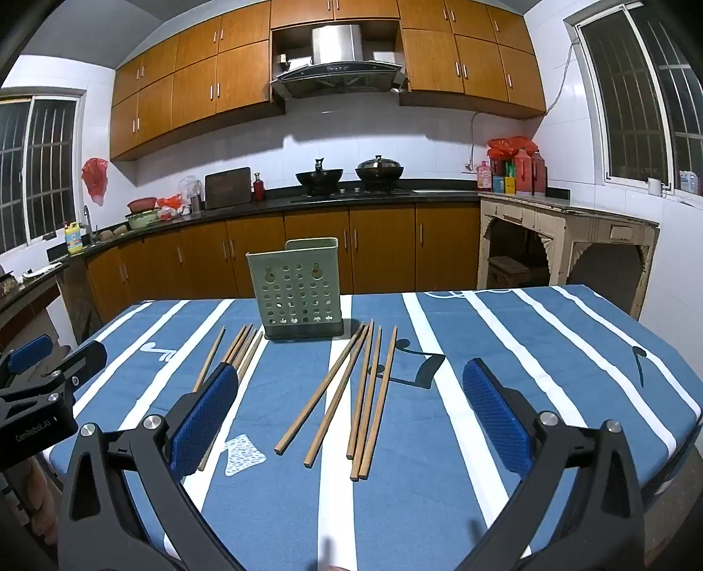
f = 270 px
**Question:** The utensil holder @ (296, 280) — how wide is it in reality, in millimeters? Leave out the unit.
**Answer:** 126

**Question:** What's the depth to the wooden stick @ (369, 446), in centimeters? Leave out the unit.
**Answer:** 22.1

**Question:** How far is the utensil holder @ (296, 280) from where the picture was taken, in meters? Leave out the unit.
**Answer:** 0.379

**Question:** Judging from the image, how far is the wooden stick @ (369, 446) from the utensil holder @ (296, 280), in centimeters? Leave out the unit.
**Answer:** 24.3

